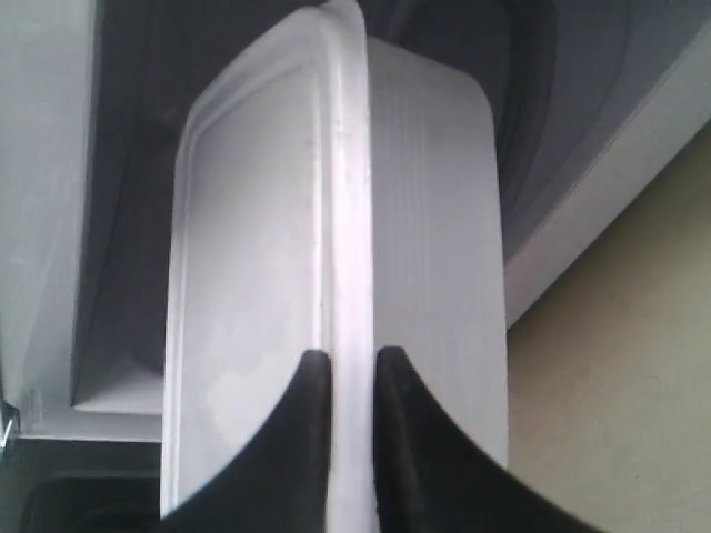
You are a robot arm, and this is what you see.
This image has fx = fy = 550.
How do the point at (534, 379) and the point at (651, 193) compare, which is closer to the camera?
Comparing how far the point at (534, 379) and the point at (651, 193) are from the camera, the nearer is the point at (651, 193).

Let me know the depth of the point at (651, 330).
Relative to the camera, the point at (651, 330) sits at a depth of 24 cm.

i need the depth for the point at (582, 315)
The camera sees the point at (582, 315) at a depth of 27 cm.

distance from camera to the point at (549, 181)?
The point at (549, 181) lies at roughly 24 cm from the camera.

